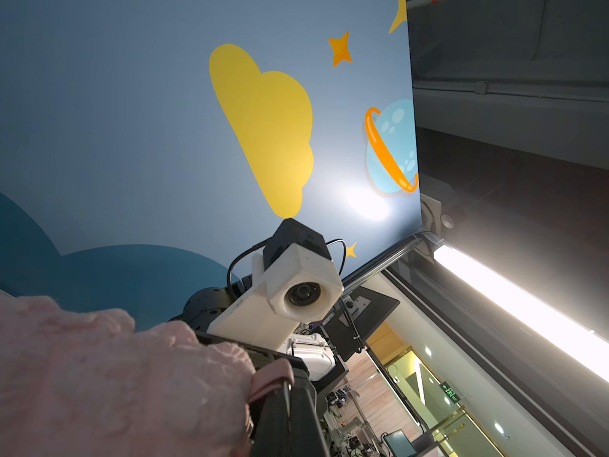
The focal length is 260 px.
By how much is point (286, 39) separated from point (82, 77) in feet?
1.09

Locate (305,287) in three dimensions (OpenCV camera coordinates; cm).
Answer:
(0.0, 3.2, 14.5)

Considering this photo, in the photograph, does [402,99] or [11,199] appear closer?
[11,199]

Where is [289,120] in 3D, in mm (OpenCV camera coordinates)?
(-34, -206, 547)

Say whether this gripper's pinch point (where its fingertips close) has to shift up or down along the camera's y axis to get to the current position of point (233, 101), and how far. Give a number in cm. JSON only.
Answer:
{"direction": "up", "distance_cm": 27.7}

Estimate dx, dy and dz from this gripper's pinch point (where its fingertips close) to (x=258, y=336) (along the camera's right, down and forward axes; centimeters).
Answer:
(-2.9, 1.6, 8.6)

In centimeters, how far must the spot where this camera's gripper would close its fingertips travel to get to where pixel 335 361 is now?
41.4

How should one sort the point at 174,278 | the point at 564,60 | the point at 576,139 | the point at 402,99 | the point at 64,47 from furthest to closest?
the point at 564,60 > the point at 576,139 > the point at 402,99 > the point at 174,278 > the point at 64,47

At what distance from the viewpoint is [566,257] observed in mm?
1826

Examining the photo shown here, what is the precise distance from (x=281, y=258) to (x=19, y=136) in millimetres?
500

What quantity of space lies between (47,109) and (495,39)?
8.118ft

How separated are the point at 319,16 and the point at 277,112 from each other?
0.17 metres

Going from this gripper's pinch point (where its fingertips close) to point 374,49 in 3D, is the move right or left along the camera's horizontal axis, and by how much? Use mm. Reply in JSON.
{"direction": "right", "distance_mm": 147}

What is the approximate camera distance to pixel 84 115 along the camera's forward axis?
0.40 meters

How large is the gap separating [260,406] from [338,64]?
1.941 feet

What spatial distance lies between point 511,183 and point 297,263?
252.5 cm

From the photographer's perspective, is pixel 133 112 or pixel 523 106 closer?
pixel 133 112

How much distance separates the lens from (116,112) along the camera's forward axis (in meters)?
0.42

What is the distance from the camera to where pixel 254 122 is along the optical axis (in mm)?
520

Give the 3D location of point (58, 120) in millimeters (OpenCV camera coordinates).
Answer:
(-382, -156, 391)

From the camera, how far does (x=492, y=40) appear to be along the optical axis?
191.3 cm

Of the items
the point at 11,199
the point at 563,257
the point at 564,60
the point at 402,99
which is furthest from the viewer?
the point at 563,257

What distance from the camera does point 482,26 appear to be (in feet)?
6.34

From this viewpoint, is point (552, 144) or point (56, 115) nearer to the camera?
point (56, 115)

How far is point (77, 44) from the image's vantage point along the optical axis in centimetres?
36.9

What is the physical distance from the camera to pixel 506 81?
1784 millimetres

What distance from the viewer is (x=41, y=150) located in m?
0.40
